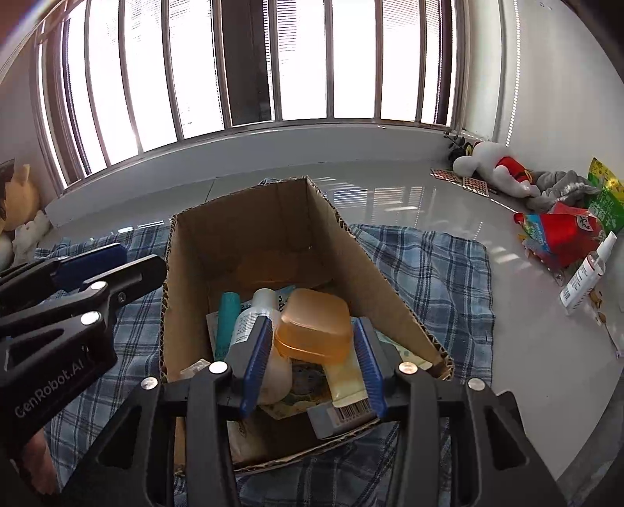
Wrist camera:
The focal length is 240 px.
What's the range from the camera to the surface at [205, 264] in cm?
24.6 cm.

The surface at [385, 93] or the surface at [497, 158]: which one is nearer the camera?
The surface at [497, 158].

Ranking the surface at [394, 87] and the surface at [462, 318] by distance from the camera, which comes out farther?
The surface at [394, 87].

